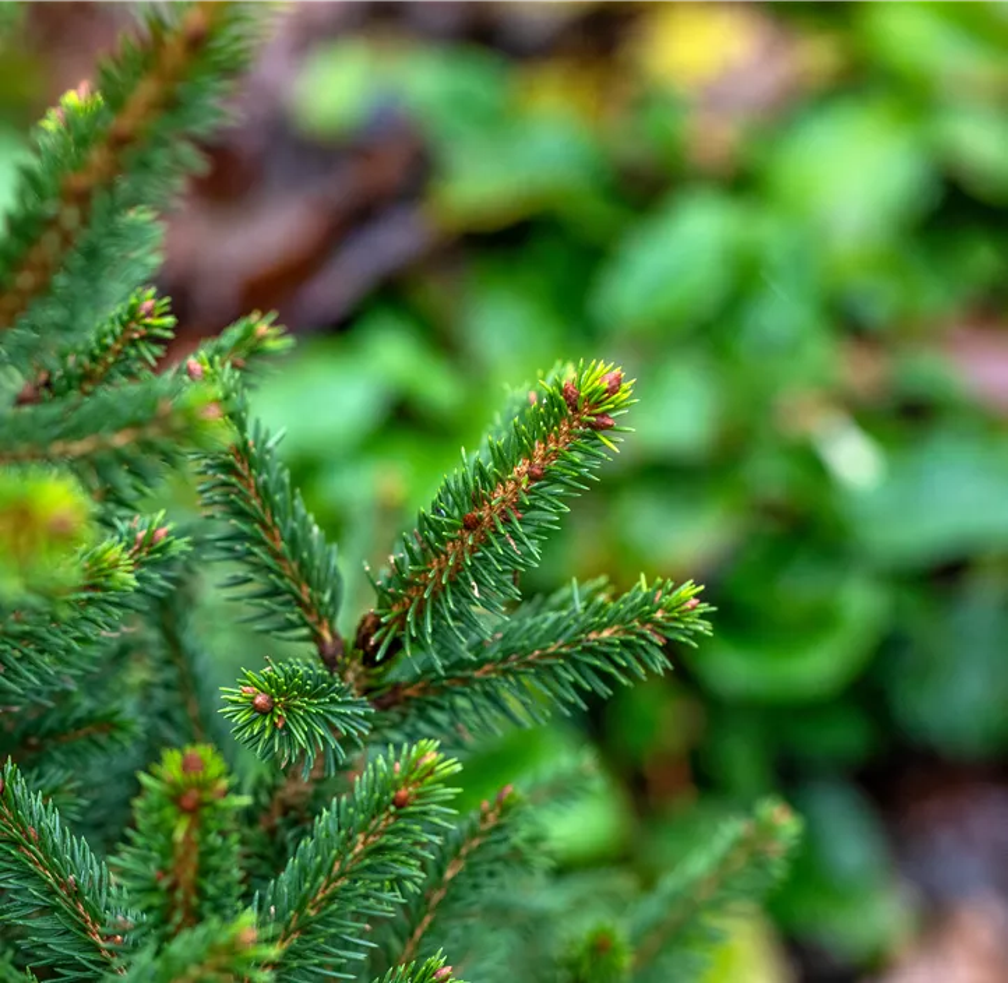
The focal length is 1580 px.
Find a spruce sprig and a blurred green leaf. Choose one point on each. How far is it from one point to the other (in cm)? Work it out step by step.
Spruce sprig: pixel (549, 658), depth ≈ 29.0 cm
Blurred green leaf: pixel (796, 647), depth ≈ 62.0 cm
Difference across the image ≈ 11.1 cm
Depth difference = 62.0 − 29.0 = 33.0 cm
Total distance = √(difference across the image² + depth difference²) = √(11.1² + 33.0²) = 34.8 cm
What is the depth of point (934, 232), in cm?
74.2
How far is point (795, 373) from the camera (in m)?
0.657
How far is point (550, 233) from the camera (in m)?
0.761
